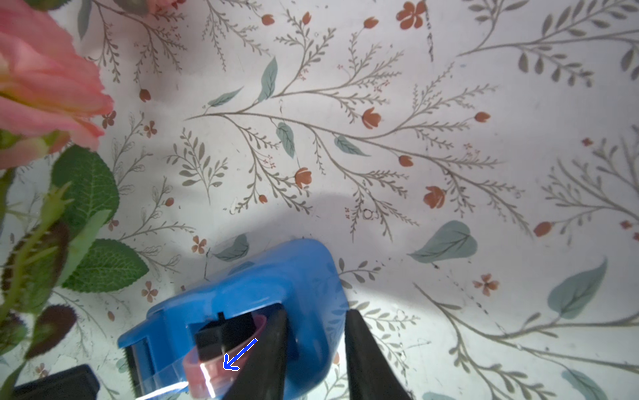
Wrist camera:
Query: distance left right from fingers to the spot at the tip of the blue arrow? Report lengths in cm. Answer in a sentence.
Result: To be in line with the spot at the tip of the blue arrow, the fingertips should slide 3.5 centimetres to the left.
